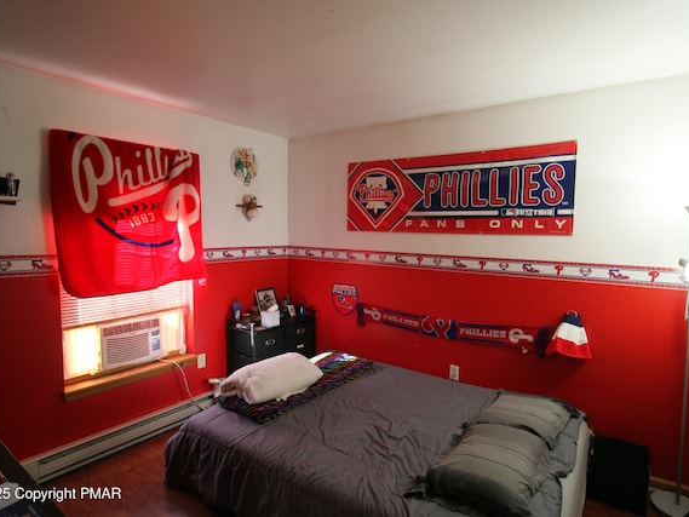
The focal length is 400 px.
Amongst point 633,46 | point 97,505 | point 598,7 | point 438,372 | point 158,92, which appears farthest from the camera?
point 438,372

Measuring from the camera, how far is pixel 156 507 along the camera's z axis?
233 centimetres

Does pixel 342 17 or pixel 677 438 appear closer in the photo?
pixel 342 17

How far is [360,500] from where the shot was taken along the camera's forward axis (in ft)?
5.60

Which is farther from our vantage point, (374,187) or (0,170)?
(374,187)

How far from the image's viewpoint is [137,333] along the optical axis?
308 cm

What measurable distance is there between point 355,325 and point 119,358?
196 cm

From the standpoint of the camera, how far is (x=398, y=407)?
2535 mm

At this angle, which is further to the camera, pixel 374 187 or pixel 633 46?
pixel 374 187

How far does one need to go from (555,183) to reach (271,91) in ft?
6.71

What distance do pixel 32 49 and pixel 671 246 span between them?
12.5 ft

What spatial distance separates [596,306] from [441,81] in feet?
5.88

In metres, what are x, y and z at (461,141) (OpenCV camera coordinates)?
(0.92, -0.92, 3.07)

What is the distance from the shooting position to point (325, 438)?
7.14 ft

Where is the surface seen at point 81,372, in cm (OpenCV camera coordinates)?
(-187, 81, 287)

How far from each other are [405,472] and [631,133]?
7.91ft

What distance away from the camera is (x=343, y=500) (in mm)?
1729

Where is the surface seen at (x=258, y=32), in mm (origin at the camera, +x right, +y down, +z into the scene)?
(-407, -1078, 1891)

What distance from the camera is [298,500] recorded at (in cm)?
184

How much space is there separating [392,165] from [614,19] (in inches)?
75.3

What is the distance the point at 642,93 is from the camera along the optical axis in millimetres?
2382

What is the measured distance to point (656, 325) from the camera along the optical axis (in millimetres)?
2411

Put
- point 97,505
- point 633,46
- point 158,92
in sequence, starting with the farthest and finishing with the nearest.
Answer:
point 158,92 > point 97,505 > point 633,46
